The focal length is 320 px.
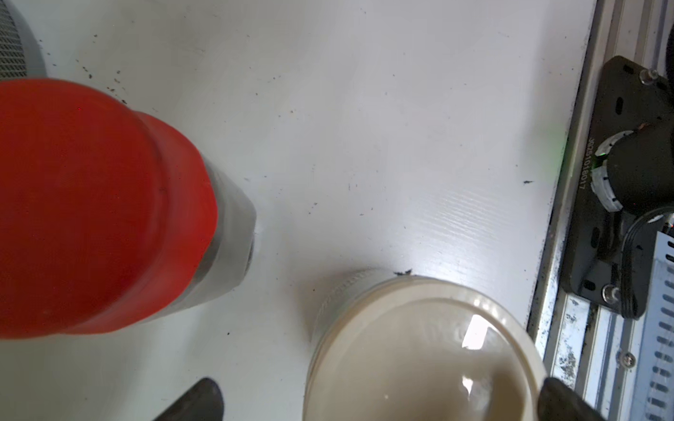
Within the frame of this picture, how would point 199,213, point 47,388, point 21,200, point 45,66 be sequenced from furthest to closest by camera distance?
1. point 45,66
2. point 47,388
3. point 199,213
4. point 21,200

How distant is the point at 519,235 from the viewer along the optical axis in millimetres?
229

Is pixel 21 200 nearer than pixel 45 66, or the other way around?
pixel 21 200

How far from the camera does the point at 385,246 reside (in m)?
0.224

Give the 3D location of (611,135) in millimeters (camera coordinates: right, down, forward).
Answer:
(220, -56, 231)

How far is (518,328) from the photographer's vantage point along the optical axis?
3.92 inches

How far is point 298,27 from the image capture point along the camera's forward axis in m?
0.244

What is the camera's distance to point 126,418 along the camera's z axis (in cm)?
20.4

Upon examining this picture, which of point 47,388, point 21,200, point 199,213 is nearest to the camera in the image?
point 21,200

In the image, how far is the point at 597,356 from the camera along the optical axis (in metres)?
0.216

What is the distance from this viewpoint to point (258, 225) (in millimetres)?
222

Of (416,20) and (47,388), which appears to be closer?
(47,388)

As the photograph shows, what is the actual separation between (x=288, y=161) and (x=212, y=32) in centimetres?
10.0

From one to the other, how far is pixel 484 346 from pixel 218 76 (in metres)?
0.227

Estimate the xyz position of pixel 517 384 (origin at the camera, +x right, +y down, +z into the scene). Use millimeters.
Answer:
(59, 53, 96)

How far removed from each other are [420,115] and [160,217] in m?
0.195

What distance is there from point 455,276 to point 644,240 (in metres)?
0.157

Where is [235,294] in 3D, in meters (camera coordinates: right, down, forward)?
(-0.063, 0.050, 0.216)

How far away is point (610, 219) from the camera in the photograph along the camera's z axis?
0.721ft

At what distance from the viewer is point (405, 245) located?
225mm

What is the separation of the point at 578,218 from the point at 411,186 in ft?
0.432

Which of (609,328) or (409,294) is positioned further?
(609,328)

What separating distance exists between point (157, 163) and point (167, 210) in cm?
1.3
